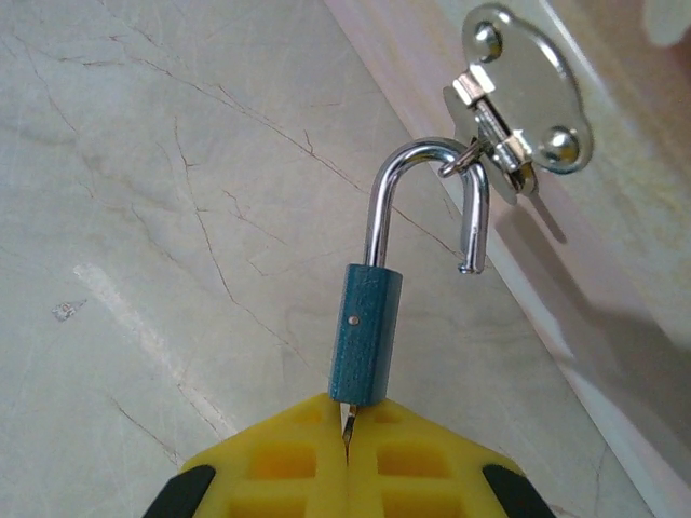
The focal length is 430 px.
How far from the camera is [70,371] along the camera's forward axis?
133 millimetres

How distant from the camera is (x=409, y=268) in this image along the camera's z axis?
12.7cm

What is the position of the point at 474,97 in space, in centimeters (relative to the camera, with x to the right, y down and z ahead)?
(1.7, -2.1, 5.4)

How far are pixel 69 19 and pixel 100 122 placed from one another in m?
0.037

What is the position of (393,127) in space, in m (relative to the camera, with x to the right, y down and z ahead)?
(0.016, -0.040, 0.128)

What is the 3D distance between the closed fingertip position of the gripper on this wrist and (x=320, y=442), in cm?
2.3

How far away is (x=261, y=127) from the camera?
132 millimetres

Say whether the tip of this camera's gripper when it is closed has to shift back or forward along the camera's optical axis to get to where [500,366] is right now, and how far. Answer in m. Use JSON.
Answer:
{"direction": "forward", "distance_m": 0.031}

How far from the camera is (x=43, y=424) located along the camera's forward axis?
13.3 centimetres

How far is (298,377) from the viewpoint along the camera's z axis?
12.8 cm

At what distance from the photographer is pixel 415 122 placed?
4.51 inches

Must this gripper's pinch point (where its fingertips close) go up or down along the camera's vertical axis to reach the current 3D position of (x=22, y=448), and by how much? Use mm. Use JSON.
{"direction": "down", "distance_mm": 25}

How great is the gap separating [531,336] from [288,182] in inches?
3.36

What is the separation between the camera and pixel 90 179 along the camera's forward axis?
0.444 feet

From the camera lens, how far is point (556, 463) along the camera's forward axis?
12.1 cm

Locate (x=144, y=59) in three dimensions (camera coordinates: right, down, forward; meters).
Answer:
(-0.063, -0.065, 0.136)

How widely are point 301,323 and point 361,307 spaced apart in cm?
5.5

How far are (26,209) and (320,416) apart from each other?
0.122 meters

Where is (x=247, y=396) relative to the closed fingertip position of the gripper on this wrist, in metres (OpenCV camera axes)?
(-0.030, 0.006, 0.036)

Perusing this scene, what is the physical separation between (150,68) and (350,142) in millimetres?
69

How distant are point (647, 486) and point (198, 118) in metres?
0.163

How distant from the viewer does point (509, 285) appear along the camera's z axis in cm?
12.0
